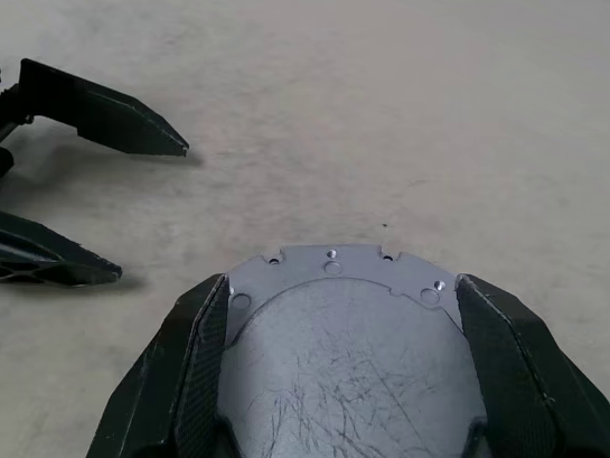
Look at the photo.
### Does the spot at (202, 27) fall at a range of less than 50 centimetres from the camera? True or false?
true

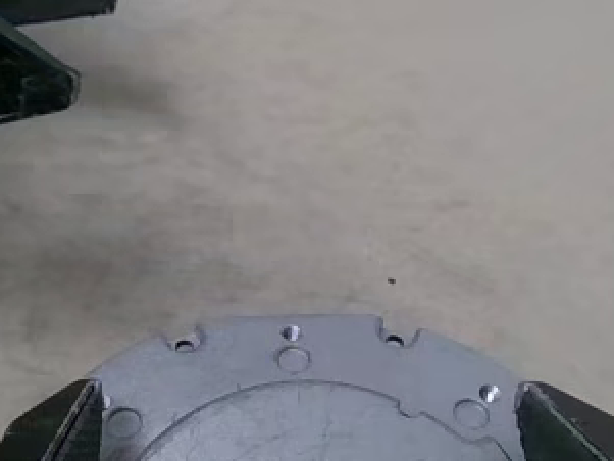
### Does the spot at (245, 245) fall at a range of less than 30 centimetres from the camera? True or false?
true

